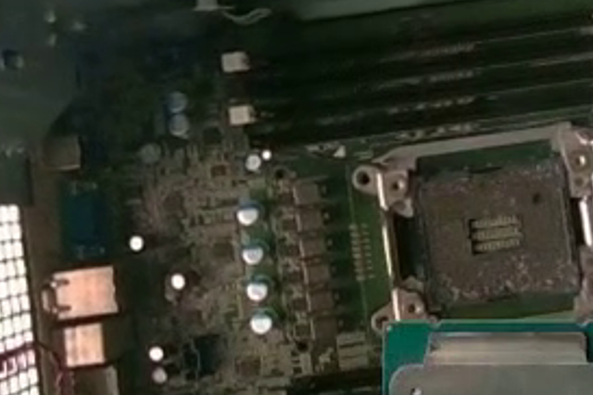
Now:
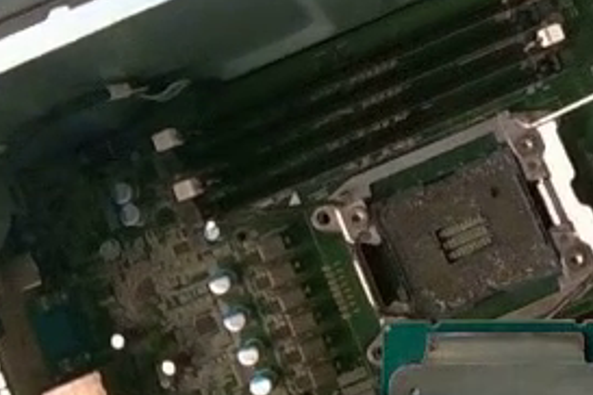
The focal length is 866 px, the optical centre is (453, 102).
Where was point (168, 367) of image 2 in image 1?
[177, 281]
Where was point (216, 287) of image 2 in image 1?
[242, 216]
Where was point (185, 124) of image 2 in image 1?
[255, 52]
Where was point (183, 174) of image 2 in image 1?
[240, 99]
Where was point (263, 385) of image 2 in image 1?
[264, 323]
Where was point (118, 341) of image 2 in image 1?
[136, 243]
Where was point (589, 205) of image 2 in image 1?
out of view
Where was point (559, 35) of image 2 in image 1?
out of view
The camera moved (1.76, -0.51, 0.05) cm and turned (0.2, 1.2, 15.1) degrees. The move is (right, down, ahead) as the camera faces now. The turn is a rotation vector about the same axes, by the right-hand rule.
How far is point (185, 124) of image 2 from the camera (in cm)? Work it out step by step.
Same point in image 1: (255, 52)
Lens distortion: small
With the camera's turn undone = (255, 52) rotated by (-0.2, -1.2, -15.1) degrees = (230, 111)
Parallax in x = 230 − 185 = 45 px
Pixels from centre = 230 − 453 = -223 px
Depth = (focal length × move right − pixels from centre × move ahead) ÷ parallax = (866 × 1.76 − (-223) × 0.05) ÷ 45 = (1524.16 − (-11.15)) ÷ 45 = 1535.31 ÷ 45 = 34.1 cm
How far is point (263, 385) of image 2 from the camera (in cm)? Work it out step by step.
Same point in image 1: (264, 323)
Lens distortion: small
With the camera's turn undone = (264, 323) rotated by (-0.2, -1.2, -15.1) degrees = (310, 371)
Parallax in x = 310 − 263 = 47 px
Pixels from centre = 310 − 453 = -143 px
Depth = (focal length × move right − pixels from centre × move ahead) ÷ parallax = (866 × 1.76 − (-143) × 0.05) ÷ 47 = (1524.16 − (-7.15)) ÷ 47 = 1531.31 ÷ 47 = 32.6 cm
